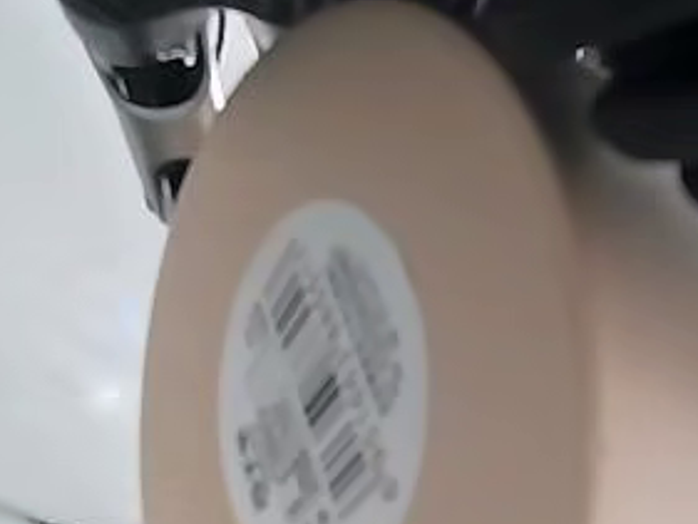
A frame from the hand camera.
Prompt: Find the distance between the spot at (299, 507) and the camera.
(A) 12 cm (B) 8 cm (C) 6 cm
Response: B

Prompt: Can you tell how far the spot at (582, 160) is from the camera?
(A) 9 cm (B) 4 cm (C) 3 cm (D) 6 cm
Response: D

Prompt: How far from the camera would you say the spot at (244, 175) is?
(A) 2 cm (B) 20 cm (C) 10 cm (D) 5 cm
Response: C

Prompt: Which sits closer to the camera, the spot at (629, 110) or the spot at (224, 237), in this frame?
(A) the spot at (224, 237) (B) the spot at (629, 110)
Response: B

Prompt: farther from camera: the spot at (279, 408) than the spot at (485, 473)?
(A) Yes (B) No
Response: A

